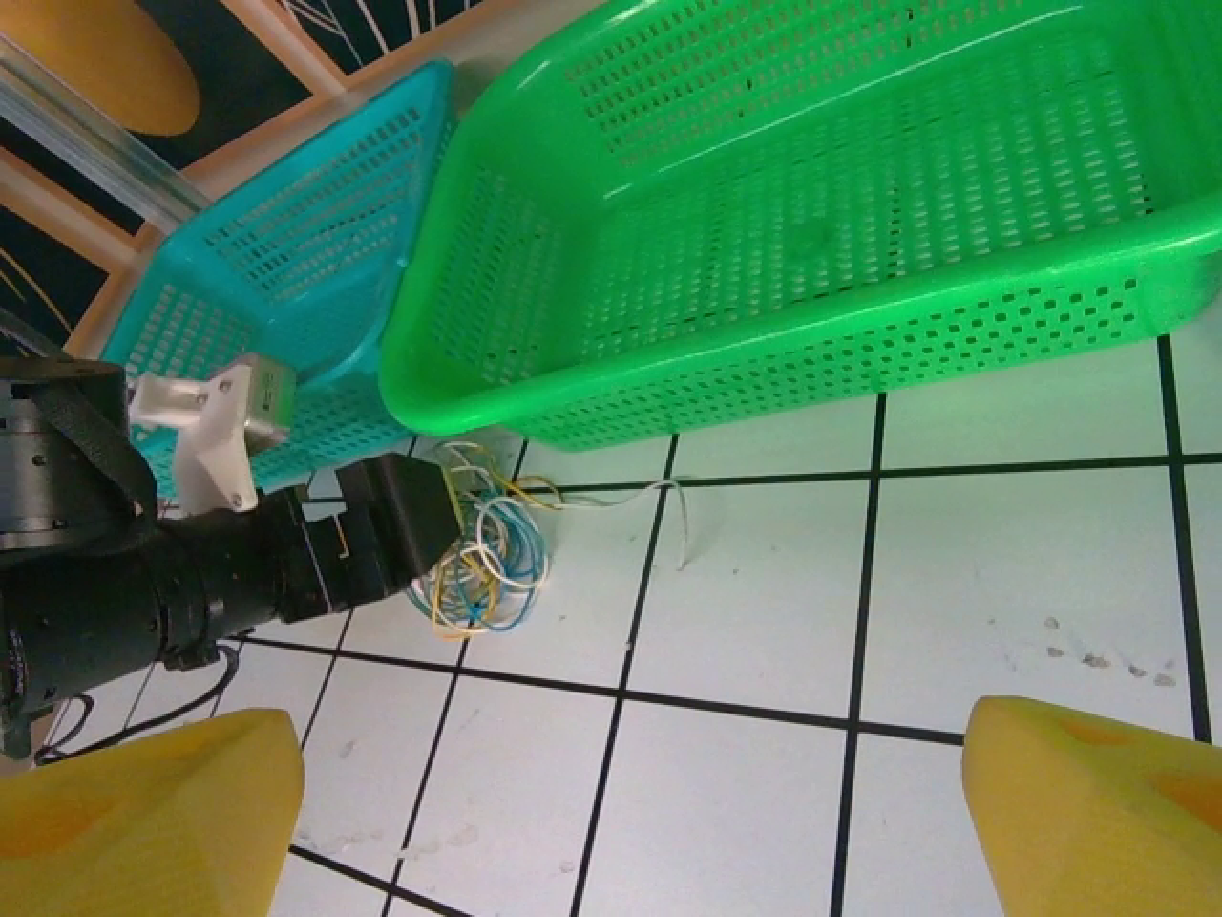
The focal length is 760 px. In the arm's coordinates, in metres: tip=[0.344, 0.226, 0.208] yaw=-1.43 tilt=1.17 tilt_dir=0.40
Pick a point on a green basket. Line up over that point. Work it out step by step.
Green basket: pixel (711, 211)
Spot straight below the gripper: (961, 899)
Gap right in the picture ≈ -0.039 m
Gap up in the picture ≈ 0.348 m
Picture right, in the arm's axes = (cos(yaw), sin(yaw)) = (cos(-1.43), sin(-1.43)) = (0.140, -0.990)
Picture up, in the arm's axes = (-sin(yaw), cos(yaw)) = (0.990, 0.140)
Move = gap right × picture right + gap up × picture up = -0.039 × (0.140, -0.990) + 0.348 × (0.990, 0.140) = (0.339, 0.087) m
New position = tip + move = (0.344, 0.226) + (0.339, 0.087) = (0.683, 0.313) m
Length of the move = √(0.339² + 0.087²) = 0.350 m
Lined up already (within 0.02 m)? 0.350 ≥ 0.02, so no
